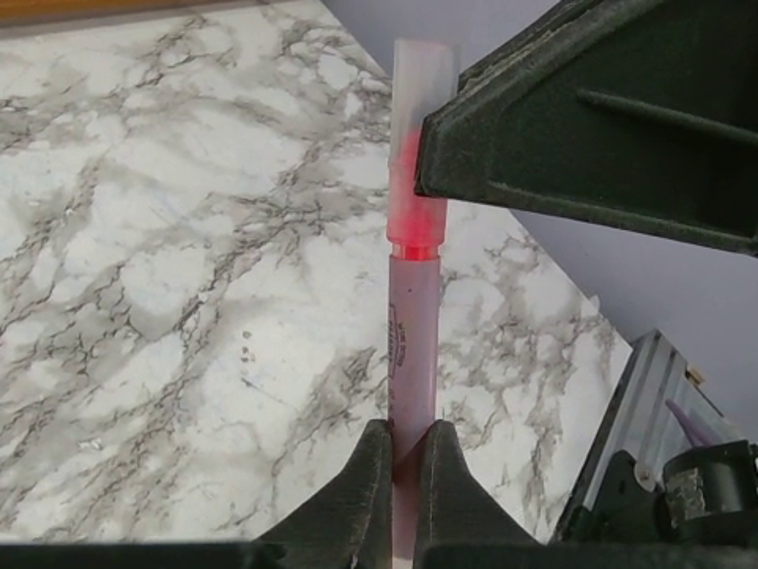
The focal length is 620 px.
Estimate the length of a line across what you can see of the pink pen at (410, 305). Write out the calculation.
True size ≈ 1.1 cm
Endpoints: (389, 305), (439, 307)
Size in the image = sqrt((439 - 389)^2 + (307 - 305)^2) = 50 px
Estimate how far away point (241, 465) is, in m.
0.371
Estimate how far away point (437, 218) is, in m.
0.127
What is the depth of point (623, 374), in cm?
68.6
